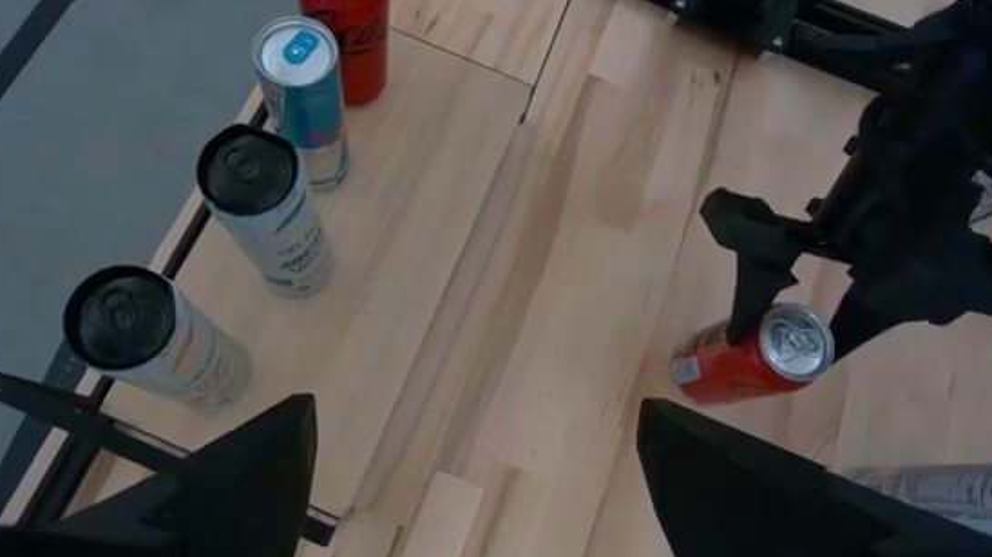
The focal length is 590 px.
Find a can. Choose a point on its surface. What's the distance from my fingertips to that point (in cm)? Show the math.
Where the fingertips would meet: at (494, 430), depth ≈ 11.0 cm
Can: at (297, 49), depth ≈ 36.3 cm
Ahead = object depth - fingertip depth = 36.3 - 11.0 = 25.3 cm
Right of the fingertips ≈ -9.9 cm
Down from the fingertips ≈ -19.3 cm
Distance = √(ahead² + right² + down²) = √(25.3² + (-9.9)² + (-19.3)²) = 33.3 cm
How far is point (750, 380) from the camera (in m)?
0.420
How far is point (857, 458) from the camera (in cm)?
51.3
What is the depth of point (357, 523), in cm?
46.0
